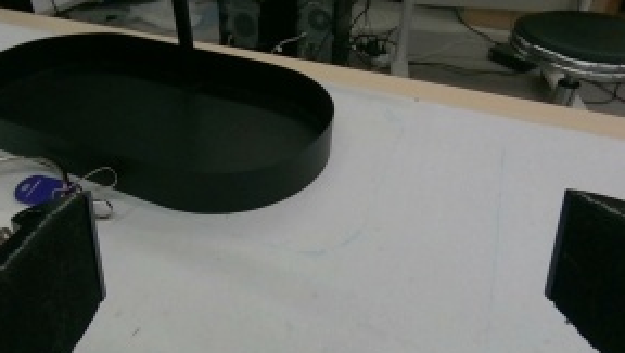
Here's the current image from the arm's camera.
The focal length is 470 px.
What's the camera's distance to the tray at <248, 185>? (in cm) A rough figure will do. 27 cm
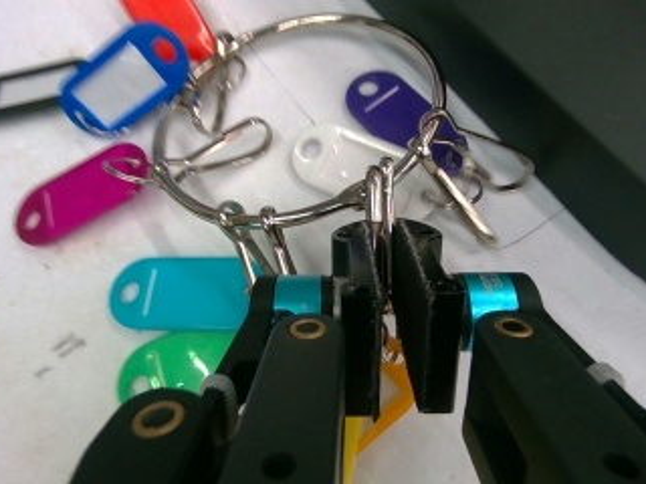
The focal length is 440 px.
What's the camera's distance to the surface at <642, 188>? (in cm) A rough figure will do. 10 cm
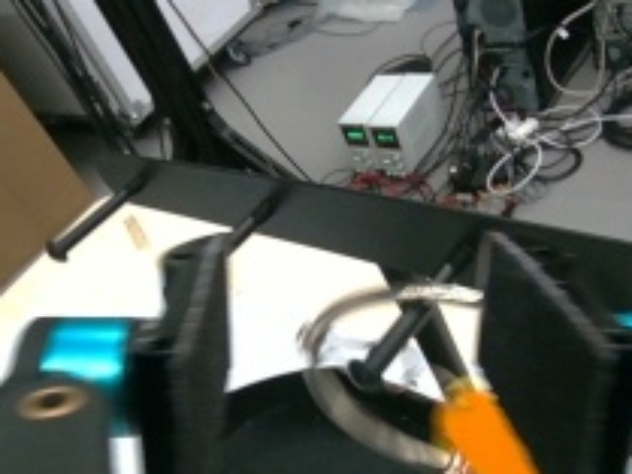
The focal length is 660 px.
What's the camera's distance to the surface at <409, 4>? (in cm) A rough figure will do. 233 cm
